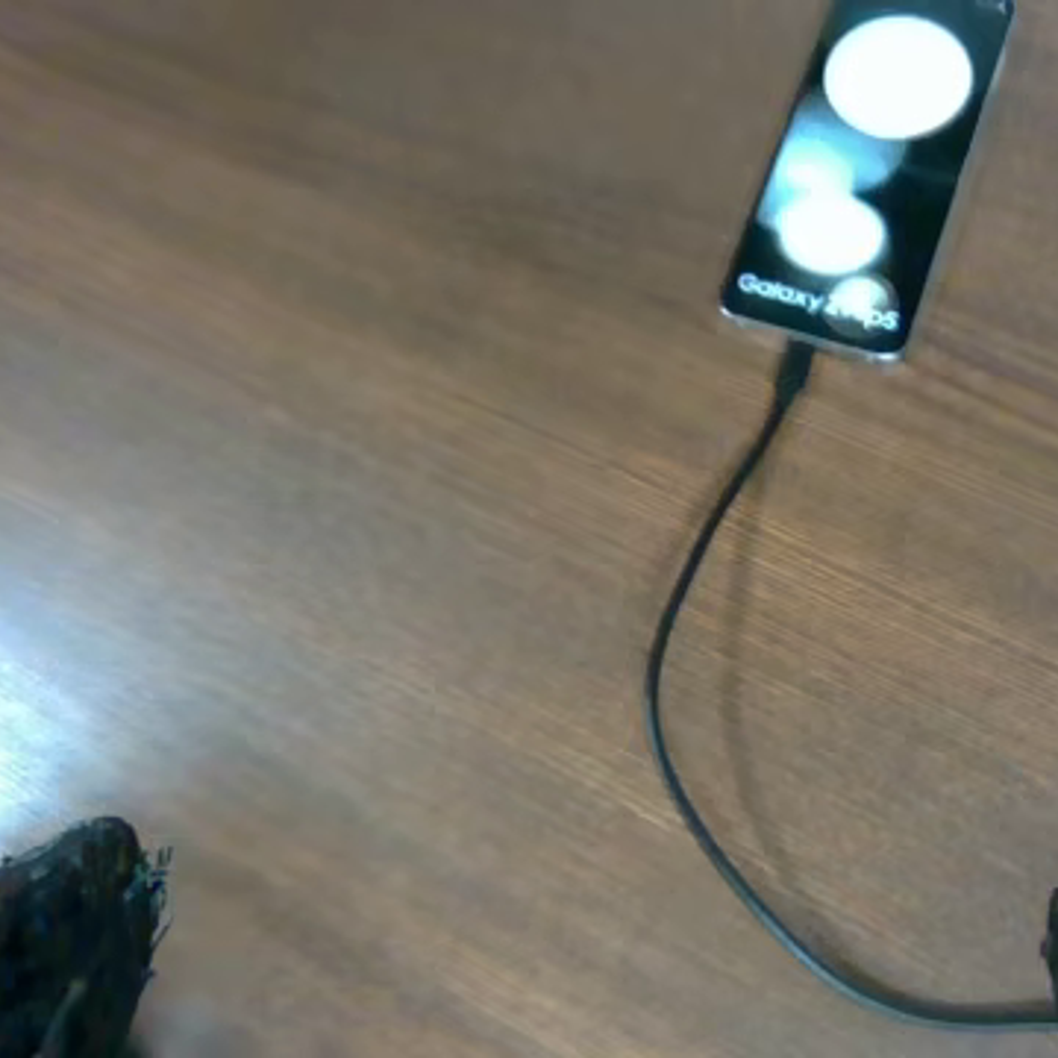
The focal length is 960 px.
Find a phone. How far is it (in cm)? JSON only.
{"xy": [841, 236], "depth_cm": 36.4}
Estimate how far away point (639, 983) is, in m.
0.299
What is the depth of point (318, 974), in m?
0.310
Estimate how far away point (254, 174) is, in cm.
41.1
